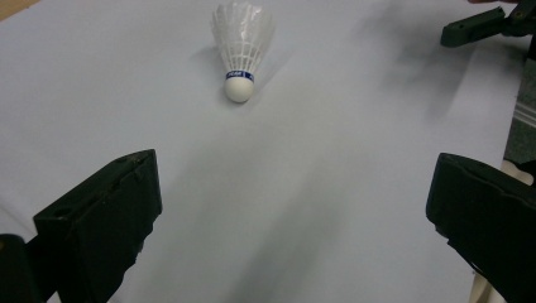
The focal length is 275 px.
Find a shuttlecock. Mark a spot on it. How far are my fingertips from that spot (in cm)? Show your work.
Where the fingertips would meet: pixel (291, 169), depth ≈ 11.4 cm
Shuttlecock: pixel (240, 48), depth ≈ 24.2 cm
Ahead = object depth - fingertip depth = 24.2 - 11.4 = 12.8 cm
Right of the fingertips ≈ -3.4 cm
Down from the fingertips ≈ -9.9 cm
Distance = √(ahead² + right² + down²) = √(12.8² + (-3.4)² + (-9.9)²) = 16.5 cm
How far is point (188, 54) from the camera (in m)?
0.283
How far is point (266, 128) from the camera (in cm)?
24.6
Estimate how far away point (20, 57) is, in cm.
26.6
